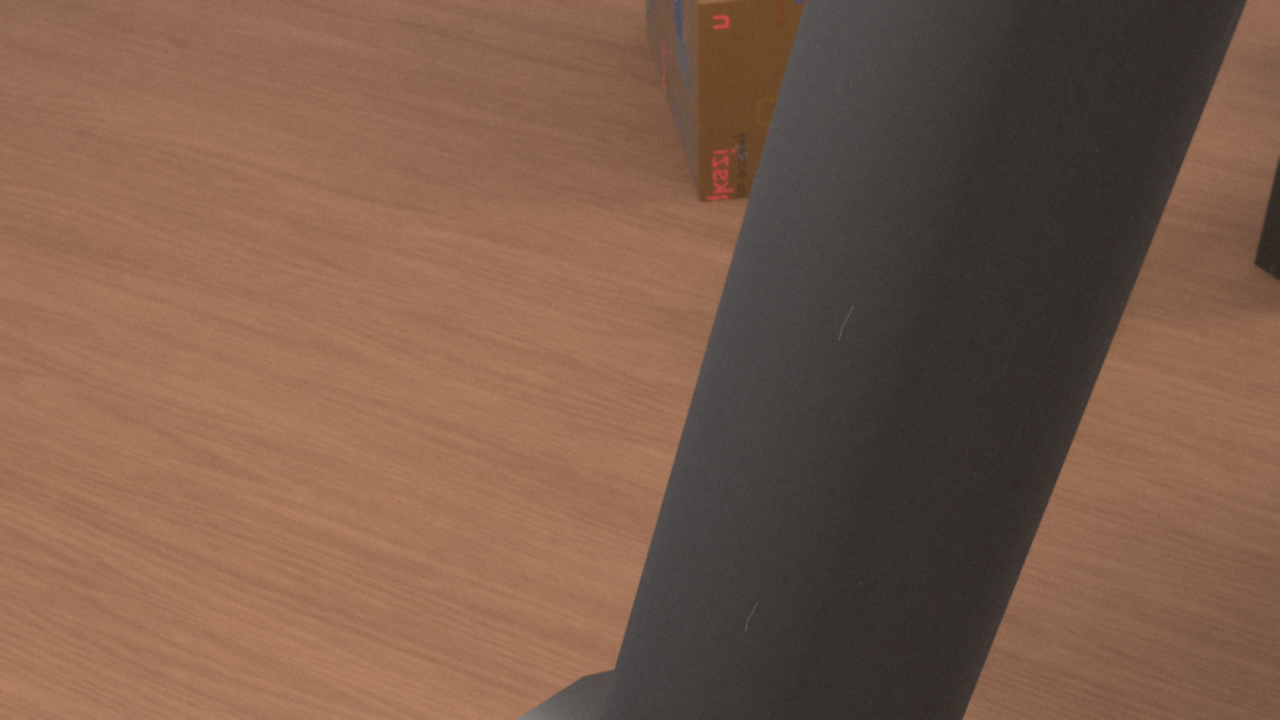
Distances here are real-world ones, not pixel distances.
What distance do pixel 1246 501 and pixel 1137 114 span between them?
0.42m

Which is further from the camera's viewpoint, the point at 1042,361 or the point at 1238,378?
the point at 1238,378

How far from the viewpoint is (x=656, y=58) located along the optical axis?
2.875 ft

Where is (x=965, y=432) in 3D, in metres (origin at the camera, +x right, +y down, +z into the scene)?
(0.046, 0.010, 0.252)

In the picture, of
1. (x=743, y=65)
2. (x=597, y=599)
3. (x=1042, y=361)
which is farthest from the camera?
(x=743, y=65)

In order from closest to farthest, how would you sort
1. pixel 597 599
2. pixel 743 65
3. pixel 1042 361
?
pixel 1042 361 < pixel 597 599 < pixel 743 65

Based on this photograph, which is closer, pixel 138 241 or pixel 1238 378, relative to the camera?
pixel 1238 378

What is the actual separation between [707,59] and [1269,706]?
344 millimetres

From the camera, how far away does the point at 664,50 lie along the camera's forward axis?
0.84 meters

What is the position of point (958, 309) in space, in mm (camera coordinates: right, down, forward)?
(44, -7, 243)

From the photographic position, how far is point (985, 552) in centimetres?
26.6

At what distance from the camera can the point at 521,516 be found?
628 millimetres

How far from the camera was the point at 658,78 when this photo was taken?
87.1 centimetres

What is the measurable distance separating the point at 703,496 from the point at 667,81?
23.27 inches

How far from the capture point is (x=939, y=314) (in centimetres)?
24.4

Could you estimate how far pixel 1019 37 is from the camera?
22.7 centimetres

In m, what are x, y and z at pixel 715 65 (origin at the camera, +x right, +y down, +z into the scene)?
(0.032, -0.124, 0.740)

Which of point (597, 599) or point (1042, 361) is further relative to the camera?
point (597, 599)

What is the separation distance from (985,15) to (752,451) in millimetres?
74

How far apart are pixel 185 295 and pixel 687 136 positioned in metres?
0.23

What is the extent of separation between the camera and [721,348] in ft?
0.89

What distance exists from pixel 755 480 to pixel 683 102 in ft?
1.80

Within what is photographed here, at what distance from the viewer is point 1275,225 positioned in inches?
28.20
